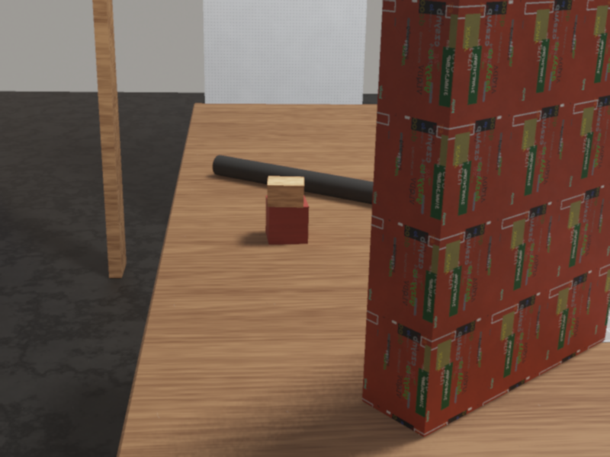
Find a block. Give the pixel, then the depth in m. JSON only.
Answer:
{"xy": [285, 191], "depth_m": 0.772}

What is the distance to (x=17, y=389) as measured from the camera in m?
1.772

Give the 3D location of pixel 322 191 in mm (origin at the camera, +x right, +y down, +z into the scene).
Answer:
(20, -41, 930)

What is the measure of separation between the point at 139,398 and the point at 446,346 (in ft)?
0.641

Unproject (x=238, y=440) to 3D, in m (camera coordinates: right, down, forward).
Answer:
(-0.039, 0.123, 0.482)

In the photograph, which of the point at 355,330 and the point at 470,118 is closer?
the point at 470,118

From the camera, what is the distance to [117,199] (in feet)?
7.477

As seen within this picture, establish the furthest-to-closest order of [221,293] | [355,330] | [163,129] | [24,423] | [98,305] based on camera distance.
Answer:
[163,129] → [98,305] → [24,423] → [221,293] → [355,330]

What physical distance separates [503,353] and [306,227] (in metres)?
0.303

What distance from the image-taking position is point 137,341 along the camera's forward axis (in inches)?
78.43

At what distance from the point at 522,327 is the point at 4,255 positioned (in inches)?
87.80

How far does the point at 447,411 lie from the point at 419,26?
227 millimetres

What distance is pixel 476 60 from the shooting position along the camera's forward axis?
1.399 ft

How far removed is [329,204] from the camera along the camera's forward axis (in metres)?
0.913

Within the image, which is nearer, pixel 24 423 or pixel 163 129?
pixel 24 423

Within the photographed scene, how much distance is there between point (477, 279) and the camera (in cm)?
48.1

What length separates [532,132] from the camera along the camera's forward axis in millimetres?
477

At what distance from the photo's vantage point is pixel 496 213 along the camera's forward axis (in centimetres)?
47.5
